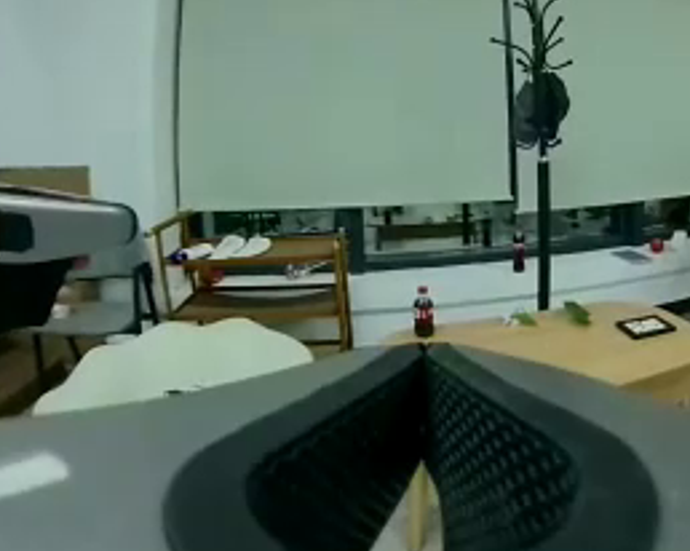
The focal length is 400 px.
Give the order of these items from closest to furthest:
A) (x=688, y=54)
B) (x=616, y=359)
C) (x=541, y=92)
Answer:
(x=616, y=359)
(x=541, y=92)
(x=688, y=54)

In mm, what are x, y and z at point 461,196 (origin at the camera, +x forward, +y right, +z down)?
(1951, 576, -379)

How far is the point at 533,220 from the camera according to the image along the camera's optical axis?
202.8 centimetres

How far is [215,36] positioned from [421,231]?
1.517m

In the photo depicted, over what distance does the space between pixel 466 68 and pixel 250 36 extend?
1104mm

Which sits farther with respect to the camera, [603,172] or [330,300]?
[603,172]

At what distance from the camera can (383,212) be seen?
2113mm

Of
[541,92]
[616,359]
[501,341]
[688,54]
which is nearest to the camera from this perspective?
[616,359]

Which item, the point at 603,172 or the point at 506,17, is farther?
the point at 603,172

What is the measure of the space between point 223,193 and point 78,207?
6.180ft

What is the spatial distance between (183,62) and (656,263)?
106.33 inches

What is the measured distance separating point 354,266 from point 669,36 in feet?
7.549

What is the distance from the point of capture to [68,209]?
20.9cm

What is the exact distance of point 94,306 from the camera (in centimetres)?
167.7

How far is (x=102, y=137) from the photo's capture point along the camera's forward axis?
1.760 m

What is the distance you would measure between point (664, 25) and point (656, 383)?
2138 millimetres

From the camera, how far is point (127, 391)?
1270mm

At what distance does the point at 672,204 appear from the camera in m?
2.185

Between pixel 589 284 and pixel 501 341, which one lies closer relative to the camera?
pixel 501 341

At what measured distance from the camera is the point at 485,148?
1870 mm

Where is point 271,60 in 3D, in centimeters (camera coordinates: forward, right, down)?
(179.2, -39.3, -101.1)

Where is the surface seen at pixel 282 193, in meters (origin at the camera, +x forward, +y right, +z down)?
(1.990, -0.314, -0.387)

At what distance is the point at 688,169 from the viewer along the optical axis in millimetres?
1852
